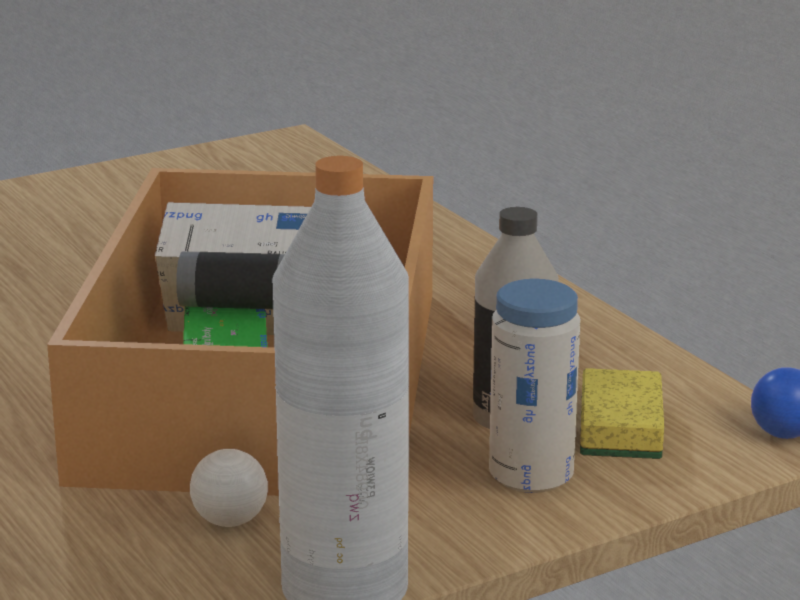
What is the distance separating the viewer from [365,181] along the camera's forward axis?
5.604ft

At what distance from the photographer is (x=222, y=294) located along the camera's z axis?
4.960 feet

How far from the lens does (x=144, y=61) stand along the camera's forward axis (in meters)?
5.140

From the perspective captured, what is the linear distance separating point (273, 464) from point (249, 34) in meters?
4.083

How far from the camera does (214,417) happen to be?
1397mm

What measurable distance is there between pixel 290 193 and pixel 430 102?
10.254 ft

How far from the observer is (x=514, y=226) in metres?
1.459

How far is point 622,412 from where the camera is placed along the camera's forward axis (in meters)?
1.481

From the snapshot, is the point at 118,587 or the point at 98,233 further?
the point at 98,233

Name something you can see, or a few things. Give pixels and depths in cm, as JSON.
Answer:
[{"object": "ball", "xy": [778, 402], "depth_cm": 147.3}, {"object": "jar", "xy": [534, 385], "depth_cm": 138.1}]

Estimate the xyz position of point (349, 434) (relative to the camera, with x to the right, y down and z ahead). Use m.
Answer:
(-0.033, 0.087, 1.212)

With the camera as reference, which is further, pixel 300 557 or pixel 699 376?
pixel 699 376

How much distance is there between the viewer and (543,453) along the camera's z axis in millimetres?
1404

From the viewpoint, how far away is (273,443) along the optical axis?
1402 millimetres

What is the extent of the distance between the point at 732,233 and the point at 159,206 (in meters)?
2.455

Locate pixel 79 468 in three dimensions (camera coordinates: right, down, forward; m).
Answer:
(-0.243, 0.128, 1.425)

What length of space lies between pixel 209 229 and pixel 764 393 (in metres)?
0.498

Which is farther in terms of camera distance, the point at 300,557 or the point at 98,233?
the point at 98,233
